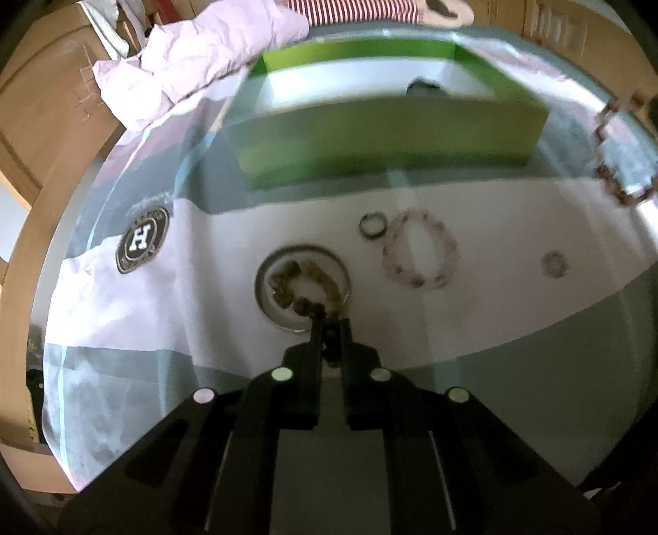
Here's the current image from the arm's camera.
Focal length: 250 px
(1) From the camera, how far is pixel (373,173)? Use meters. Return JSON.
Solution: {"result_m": 0.200}
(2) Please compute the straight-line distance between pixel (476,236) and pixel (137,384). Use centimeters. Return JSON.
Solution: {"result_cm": 27.8}
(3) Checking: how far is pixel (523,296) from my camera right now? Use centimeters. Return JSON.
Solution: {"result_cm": 13.4}
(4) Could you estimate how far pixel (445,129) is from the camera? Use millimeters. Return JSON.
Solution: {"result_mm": 160}
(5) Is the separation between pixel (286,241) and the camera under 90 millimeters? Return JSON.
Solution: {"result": false}
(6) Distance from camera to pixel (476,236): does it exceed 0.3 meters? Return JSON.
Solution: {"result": false}
